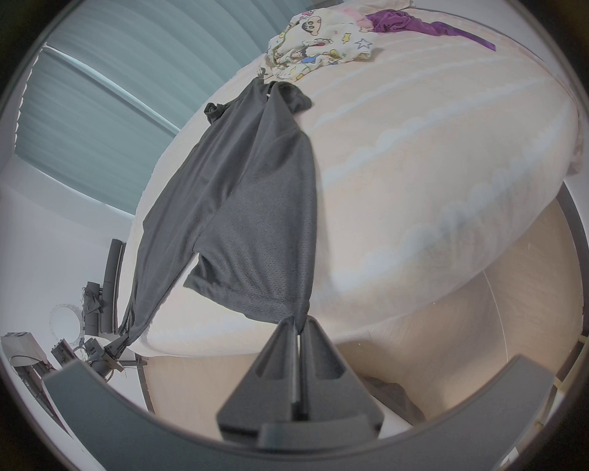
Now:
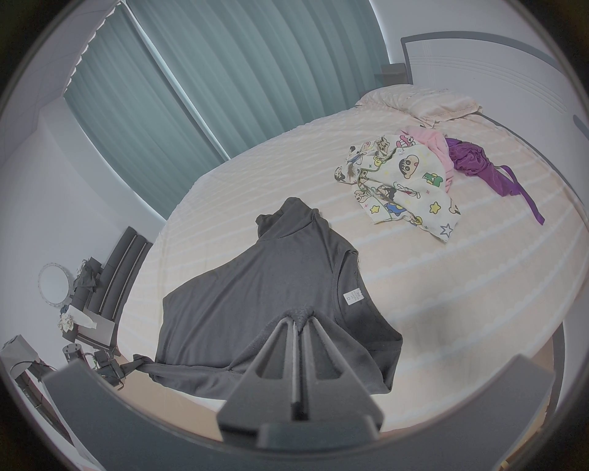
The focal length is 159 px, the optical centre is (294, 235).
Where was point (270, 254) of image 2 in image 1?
[202, 155]
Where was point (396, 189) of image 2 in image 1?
[306, 46]
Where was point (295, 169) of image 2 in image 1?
[230, 95]
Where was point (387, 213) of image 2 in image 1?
[303, 65]
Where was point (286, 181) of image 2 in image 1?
hidden
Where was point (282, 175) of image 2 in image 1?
hidden
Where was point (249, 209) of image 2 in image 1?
[192, 143]
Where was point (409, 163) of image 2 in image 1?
[311, 23]
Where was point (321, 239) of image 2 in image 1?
[243, 113]
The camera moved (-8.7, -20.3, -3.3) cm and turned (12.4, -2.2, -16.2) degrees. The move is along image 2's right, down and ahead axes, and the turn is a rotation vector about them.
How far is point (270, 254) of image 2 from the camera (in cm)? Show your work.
Same point in image 1: (202, 155)
Lens distortion: too large to triangulate
Depth: about 37.8 cm
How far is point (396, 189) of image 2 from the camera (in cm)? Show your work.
Same point in image 1: (306, 46)
Lens distortion: too large to triangulate
Depth: about 29.8 cm
